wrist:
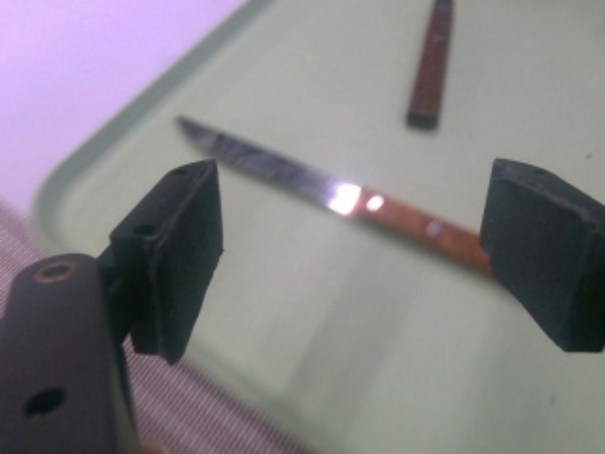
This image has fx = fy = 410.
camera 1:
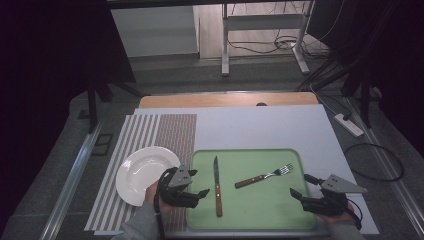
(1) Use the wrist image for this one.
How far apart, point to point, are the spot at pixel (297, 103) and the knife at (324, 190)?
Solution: My estimate is 62 millimeters.
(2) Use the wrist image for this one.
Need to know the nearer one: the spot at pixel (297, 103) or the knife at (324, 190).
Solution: Closer: the knife at (324, 190)
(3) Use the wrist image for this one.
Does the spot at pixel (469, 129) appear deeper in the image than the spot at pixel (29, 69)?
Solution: no
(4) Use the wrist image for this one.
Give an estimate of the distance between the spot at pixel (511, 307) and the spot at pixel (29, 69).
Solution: Approximately 303 millimeters.
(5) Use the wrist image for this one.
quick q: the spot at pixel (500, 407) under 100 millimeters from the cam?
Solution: no
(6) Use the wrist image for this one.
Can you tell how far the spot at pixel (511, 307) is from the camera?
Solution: Somewhere near 158 millimeters.
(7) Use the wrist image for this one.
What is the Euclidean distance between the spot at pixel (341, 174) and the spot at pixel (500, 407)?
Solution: 117 millimeters or so.
